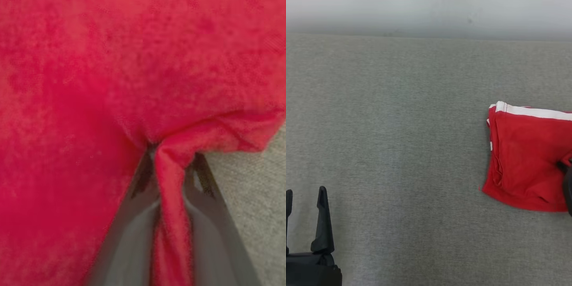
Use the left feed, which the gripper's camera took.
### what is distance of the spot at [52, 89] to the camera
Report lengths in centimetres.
10.8 cm.

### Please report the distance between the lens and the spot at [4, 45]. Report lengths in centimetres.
11.0 cm.

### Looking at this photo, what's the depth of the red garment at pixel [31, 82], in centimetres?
10.9 cm.

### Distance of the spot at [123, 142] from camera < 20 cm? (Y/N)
Y.

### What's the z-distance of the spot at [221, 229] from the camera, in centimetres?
6.9 cm.

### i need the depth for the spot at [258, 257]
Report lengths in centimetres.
10.0 cm.

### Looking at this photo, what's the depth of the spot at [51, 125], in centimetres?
10.6 cm.

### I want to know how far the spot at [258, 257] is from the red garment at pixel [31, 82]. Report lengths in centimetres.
9.7 cm.

